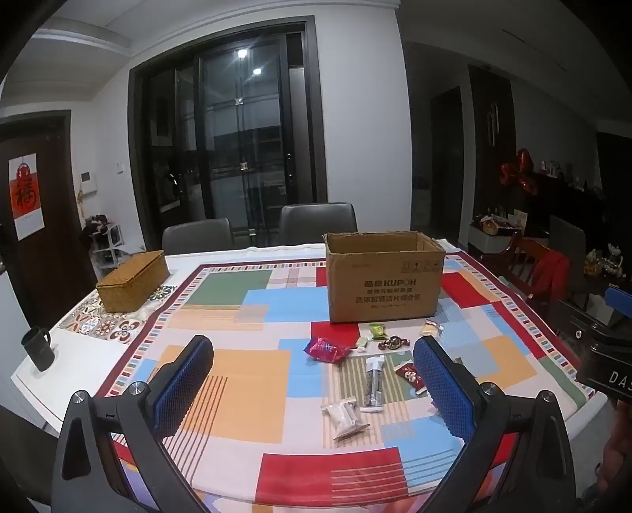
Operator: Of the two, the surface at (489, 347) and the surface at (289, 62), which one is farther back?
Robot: the surface at (289, 62)
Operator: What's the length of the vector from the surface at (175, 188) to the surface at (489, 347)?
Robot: 2.60 m
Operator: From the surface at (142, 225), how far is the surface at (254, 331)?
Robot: 1.87 m
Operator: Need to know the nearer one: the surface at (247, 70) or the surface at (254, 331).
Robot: the surface at (254, 331)
